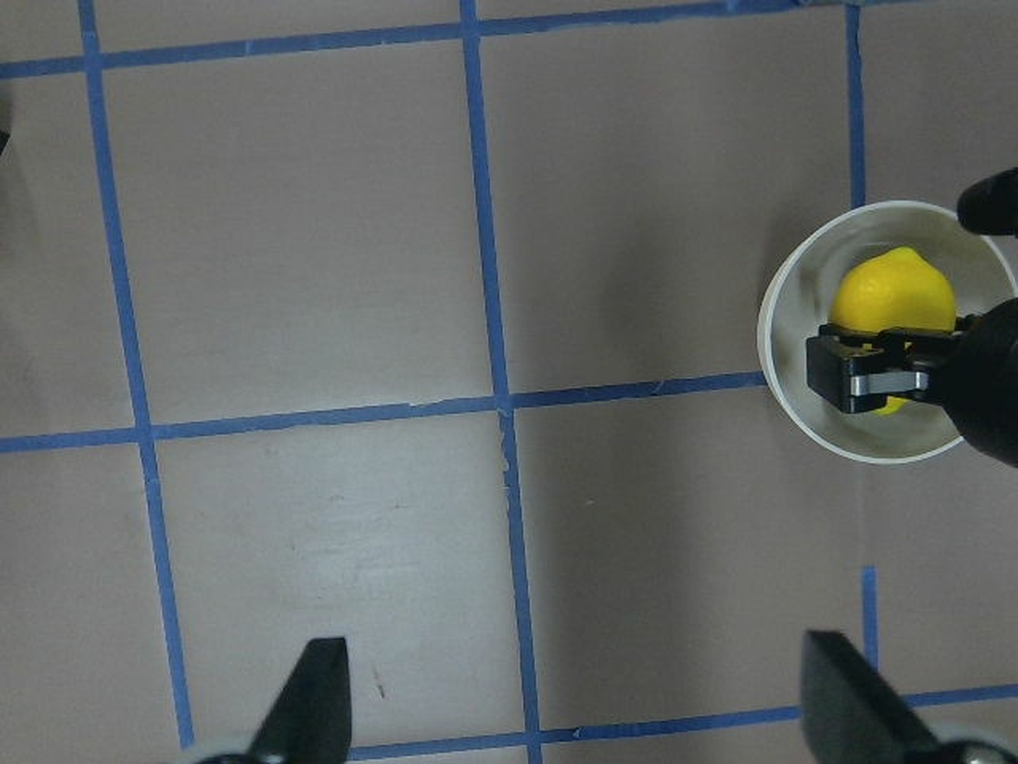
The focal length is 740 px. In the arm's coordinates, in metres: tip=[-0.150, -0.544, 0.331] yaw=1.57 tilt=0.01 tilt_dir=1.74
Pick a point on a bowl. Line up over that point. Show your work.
Bowl: at (916, 433)
Spot straight below the gripper: (526, 418)
Gap right in the picture ≈ 0.235 m
Gap up in the picture ≈ -0.004 m
Picture right, in the arm's axes = (cos(yaw), sin(yaw)) = (cos(1.57), sin(1.57)) = (0.001, 1.000)
Picture up, in the arm's axes = (-sin(yaw), cos(yaw)) = (-1.000, 0.001)
Move = gap right × picture right + gap up × picture up = 0.235 × (0.001, 1.000) + (-0.004) × (-1.000, 0.001) = (0.004, 0.235) m
New position = tip + move = (-0.150, -0.544) + (0.004, 0.235) = (-0.146, -0.309) m
Distance to move = √(0.004² + 0.235²) = 0.235 m
Lined up to begin with (within 0.02 m)? 0.235 ≥ 0.02, so no
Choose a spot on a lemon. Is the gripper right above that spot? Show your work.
Lemon: at (893, 290)
Spot straight below the gripper: (526, 418)
Gap right in the picture ≈ 0.207 m
Gap up in the picture ≈ 0.082 m
Picture right, in the arm's axes = (cos(yaw), sin(yaw)) = (cos(1.57), sin(1.57)) = (0.001, 1.000)
Picture up, in the arm's axes = (-sin(yaw), cos(yaw)) = (-1.000, 0.001)
Move = gap right × picture right + gap up × picture up = 0.207 × (0.001, 1.000) + 0.082 × (-1.000, 0.001) = (-0.082, 0.207) m
New position = tip + move = (-0.150, -0.544) + (-0.082, 0.207) = (-0.232, -0.337) m
Distance to move = √((-0.082)² + 0.207²) = 0.223 m
Lined up (within 0.02 m)? 0.223 ≥ 0.02, so no
